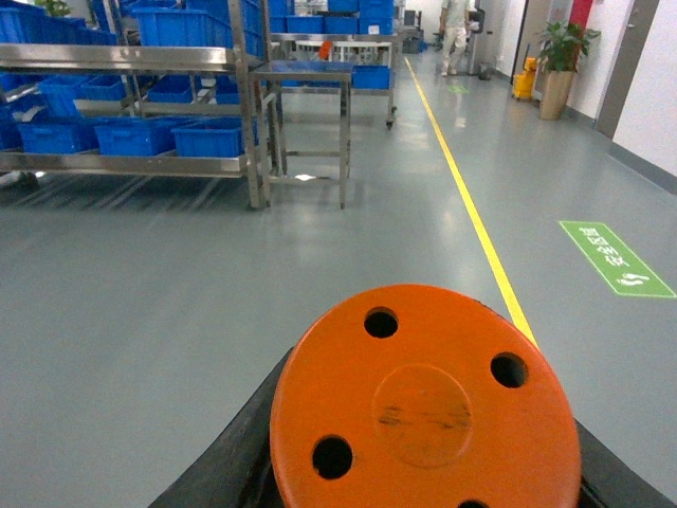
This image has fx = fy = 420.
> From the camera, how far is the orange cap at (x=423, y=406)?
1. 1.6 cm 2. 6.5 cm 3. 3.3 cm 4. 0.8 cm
2. 6.5 cm
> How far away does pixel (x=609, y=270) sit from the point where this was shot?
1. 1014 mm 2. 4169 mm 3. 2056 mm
3. 2056 mm
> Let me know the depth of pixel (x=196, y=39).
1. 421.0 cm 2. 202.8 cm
2. 202.8 cm
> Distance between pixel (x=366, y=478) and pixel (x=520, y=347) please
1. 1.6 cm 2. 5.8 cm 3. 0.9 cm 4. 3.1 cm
4. 3.1 cm
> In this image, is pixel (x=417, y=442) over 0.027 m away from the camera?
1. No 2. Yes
2. Yes
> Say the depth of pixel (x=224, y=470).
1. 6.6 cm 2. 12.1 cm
1. 6.6 cm
